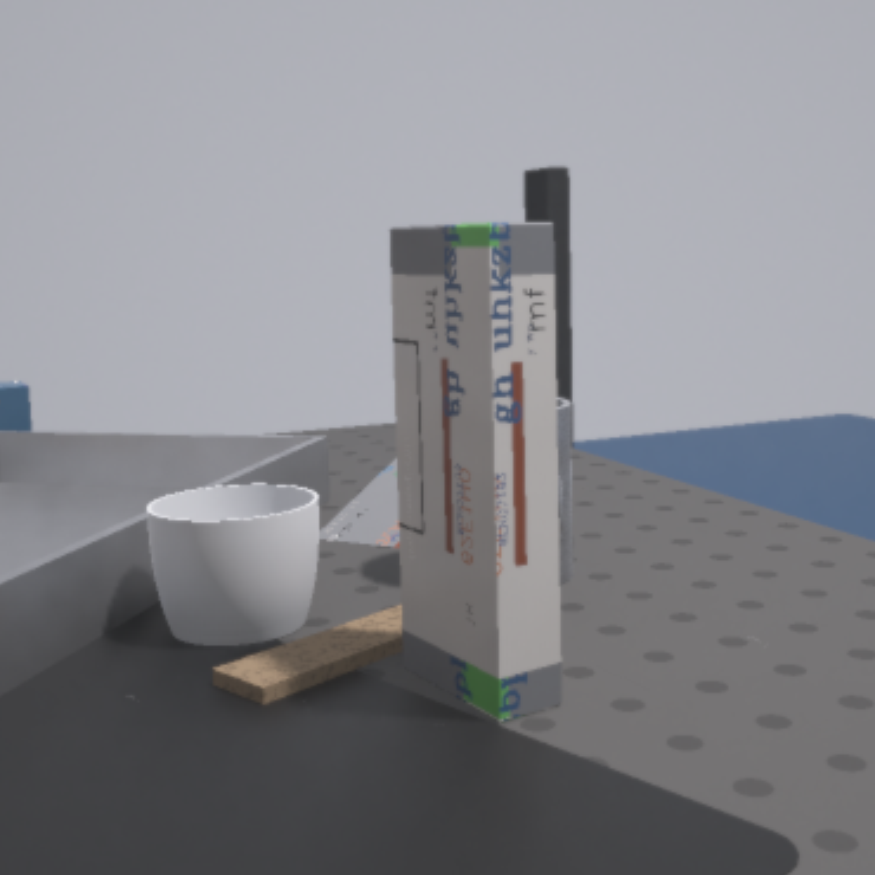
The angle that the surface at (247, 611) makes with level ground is 78 deg.
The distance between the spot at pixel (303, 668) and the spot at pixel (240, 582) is 1.9 inches.
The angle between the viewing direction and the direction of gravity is 81 deg.
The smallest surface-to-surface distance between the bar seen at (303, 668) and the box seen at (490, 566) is 0.5 inches.
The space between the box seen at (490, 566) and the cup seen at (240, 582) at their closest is 2.1 inches.
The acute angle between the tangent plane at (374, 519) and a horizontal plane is 18 deg.
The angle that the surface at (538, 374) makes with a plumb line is 0 deg.
